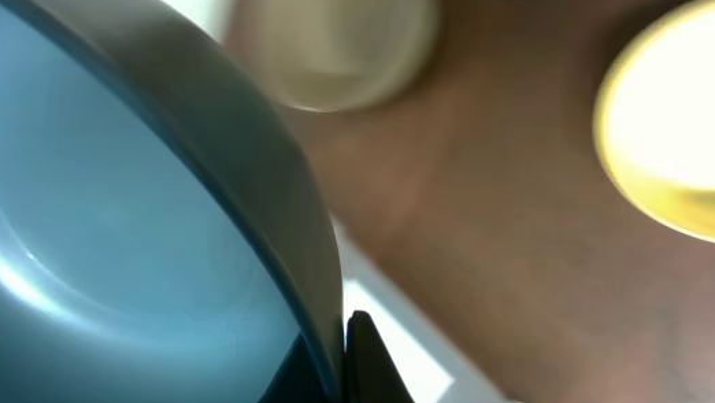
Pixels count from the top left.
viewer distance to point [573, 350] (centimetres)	30.5
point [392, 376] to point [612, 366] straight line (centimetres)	28.4
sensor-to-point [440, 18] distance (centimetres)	34.3
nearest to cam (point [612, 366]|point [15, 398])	point [15, 398]
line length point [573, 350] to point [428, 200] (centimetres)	14.4
